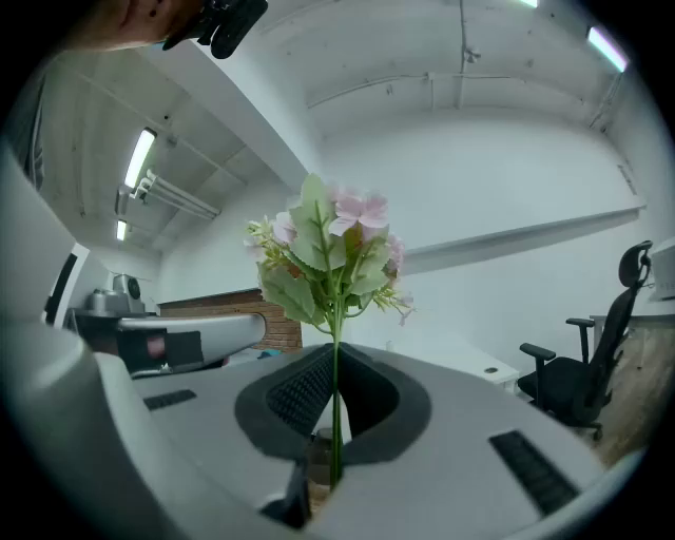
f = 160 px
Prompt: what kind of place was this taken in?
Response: it looks like an indoor workspace or office with white walls and tube lights on the ceiling.

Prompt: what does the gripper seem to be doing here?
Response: it seems to be holding or picking up a small bunch of flowers by the stems.

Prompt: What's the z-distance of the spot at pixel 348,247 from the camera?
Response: approx. 0.111 m

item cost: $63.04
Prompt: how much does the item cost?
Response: it costs $63.04.

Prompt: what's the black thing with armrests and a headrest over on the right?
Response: it's an office chair.

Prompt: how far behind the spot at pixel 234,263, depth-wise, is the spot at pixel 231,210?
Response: approx. 0.228 m

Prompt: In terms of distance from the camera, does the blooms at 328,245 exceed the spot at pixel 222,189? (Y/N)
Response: N

